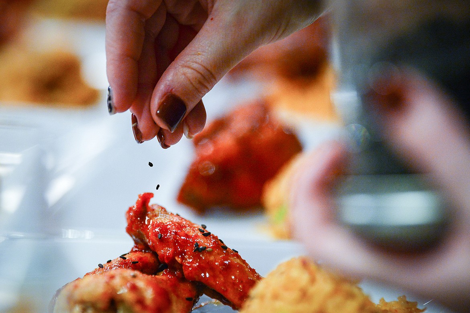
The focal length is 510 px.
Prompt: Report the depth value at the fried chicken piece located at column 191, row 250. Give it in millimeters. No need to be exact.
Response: 243

